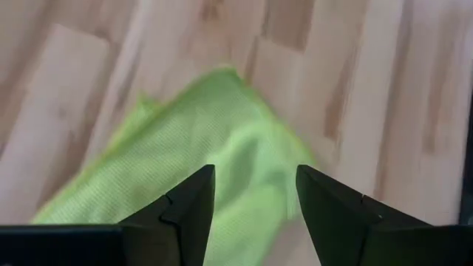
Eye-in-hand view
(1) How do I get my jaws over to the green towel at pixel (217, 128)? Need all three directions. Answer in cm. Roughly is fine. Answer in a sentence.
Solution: The move that takes the tool tip to the green towel, in its own frame, is 3 centimeters left, 0 centimeters up and 7 centimeters forward.
